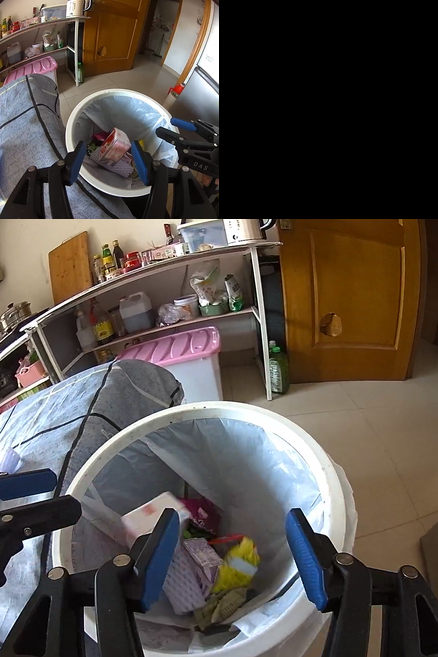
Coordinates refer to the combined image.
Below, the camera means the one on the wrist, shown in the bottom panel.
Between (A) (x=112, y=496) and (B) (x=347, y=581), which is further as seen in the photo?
(A) (x=112, y=496)

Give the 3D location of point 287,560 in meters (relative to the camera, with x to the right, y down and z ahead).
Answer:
(0.060, 0.107, 0.180)

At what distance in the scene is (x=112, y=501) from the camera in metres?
0.235

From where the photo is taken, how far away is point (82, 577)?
6.5 cm

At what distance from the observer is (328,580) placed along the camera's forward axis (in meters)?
0.061

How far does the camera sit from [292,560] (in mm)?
169

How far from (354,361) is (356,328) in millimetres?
182

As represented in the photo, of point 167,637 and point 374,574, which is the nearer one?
point 374,574

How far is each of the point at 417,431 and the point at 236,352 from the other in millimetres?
1072

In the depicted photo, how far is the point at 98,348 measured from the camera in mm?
1143

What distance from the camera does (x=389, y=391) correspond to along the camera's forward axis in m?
1.020

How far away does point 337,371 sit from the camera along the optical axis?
108.8 centimetres

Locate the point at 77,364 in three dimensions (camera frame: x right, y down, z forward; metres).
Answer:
(-0.800, -0.429, 1.114)

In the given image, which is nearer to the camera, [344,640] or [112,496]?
[344,640]

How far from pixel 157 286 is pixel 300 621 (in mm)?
1405

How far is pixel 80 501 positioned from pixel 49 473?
0.058 meters

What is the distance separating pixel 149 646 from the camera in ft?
0.320
